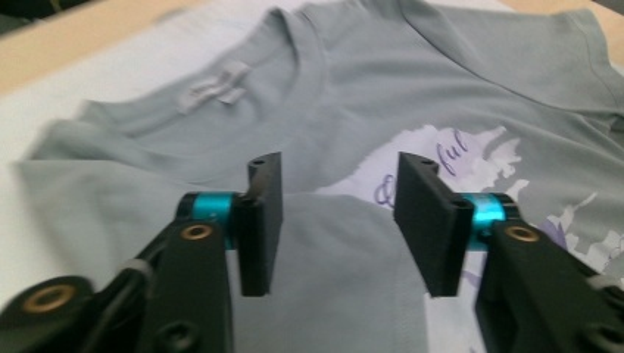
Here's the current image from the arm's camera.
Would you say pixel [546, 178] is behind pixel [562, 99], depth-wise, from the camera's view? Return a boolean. False
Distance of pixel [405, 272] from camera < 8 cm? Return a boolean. False
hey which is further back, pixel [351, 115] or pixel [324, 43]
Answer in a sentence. Comparing how far pixel [351, 115] and pixel [324, 43] are from the camera, the farther is pixel [324, 43].
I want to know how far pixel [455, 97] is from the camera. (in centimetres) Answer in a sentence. From the look of it, pixel [455, 97] is 22.4 cm from the camera.
